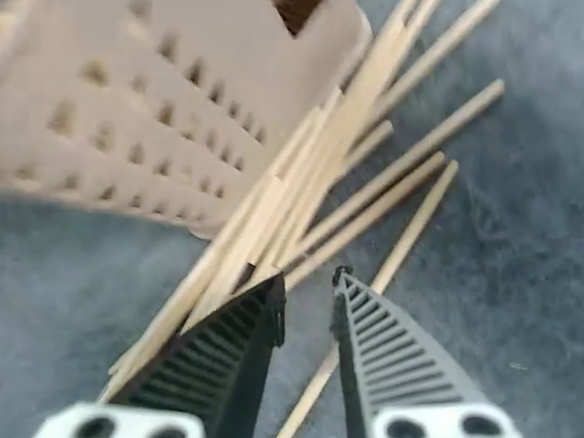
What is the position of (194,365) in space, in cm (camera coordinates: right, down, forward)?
(-2.0, 3.1, 9.5)

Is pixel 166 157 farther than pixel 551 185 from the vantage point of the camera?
No

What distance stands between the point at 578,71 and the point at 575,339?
0.380 feet

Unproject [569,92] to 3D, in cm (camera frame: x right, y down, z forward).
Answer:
(12.2, -5.6, 19.6)

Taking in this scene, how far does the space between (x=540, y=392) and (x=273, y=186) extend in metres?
0.144

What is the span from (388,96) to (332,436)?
0.161m

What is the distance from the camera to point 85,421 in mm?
75

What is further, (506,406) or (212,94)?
(506,406)

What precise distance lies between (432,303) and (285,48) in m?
0.125

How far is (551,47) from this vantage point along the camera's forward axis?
0.662 feet

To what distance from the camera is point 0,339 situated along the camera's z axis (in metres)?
0.260

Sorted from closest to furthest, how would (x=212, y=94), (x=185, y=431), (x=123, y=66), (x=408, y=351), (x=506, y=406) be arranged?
(x=185, y=431) < (x=408, y=351) < (x=123, y=66) < (x=212, y=94) < (x=506, y=406)

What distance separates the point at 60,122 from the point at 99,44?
21mm

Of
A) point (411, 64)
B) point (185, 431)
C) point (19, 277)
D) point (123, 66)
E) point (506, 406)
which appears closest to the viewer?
point (185, 431)

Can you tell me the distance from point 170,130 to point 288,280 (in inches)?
3.91

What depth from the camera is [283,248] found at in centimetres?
21.7

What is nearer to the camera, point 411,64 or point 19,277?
point 411,64

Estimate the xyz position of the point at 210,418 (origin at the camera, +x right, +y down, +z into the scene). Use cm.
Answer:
(-1.4, 3.5, 8.1)

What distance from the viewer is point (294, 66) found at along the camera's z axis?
187 mm

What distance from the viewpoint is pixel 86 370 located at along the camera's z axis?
0.795ft

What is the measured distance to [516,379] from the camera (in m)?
0.185

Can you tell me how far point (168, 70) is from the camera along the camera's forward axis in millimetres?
130

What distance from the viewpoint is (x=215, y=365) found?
9.5cm
